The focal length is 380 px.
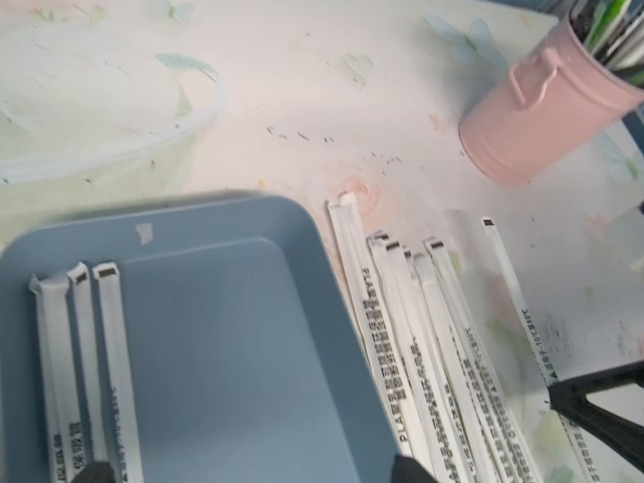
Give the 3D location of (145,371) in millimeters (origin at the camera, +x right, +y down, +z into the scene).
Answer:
(-103, 71, 204)

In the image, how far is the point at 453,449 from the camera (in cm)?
26.4

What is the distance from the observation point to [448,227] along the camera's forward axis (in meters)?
0.363

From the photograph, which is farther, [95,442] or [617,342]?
[617,342]

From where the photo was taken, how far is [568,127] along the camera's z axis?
0.366 metres

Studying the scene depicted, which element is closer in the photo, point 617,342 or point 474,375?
point 474,375

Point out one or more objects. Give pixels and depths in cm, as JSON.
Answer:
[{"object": "storage box", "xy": [165, 216], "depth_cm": 21.4}, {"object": "worktop", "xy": [248, 64], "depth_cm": 34.5}]

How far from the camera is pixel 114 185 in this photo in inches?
9.52

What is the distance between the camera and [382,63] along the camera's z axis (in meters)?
0.429

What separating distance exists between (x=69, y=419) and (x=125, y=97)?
219 mm

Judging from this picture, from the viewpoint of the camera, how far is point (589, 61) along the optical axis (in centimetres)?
33.0

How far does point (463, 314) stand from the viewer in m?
0.327

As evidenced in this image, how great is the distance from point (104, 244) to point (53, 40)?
0.185 meters

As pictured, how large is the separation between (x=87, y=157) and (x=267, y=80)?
0.576 ft

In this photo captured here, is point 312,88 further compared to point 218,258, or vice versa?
point 312,88

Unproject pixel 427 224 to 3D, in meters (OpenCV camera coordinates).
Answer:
(0.088, -0.013, 0.354)

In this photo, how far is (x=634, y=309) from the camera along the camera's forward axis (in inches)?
16.71

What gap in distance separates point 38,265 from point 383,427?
0.210 m
